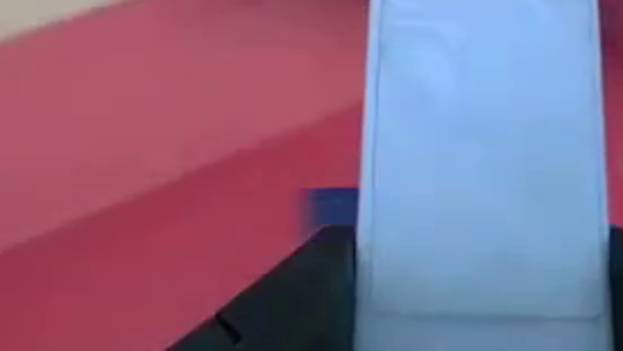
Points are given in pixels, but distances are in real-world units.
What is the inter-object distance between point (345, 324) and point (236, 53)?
127 mm

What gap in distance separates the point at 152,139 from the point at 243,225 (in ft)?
0.118

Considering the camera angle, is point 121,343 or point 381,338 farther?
point 121,343

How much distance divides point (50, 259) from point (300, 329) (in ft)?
0.537

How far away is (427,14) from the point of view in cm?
10.5

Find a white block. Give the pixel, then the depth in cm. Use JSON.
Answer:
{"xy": [483, 159], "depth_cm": 9.8}

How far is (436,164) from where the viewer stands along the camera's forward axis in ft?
0.324

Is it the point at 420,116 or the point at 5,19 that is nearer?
the point at 420,116

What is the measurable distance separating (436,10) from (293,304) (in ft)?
0.164

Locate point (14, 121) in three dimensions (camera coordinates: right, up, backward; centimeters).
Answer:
(-7.3, 1.4, -19.3)

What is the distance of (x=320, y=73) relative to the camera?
0.224m

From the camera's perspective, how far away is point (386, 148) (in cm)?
10.1

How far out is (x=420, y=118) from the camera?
101 mm

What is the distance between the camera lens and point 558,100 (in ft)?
0.324

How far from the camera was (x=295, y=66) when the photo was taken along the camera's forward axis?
0.217 m

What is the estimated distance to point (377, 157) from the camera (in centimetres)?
10.1

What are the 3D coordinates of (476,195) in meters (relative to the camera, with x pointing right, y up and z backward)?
(0.022, -0.003, -0.097)

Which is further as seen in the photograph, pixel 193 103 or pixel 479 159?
pixel 193 103
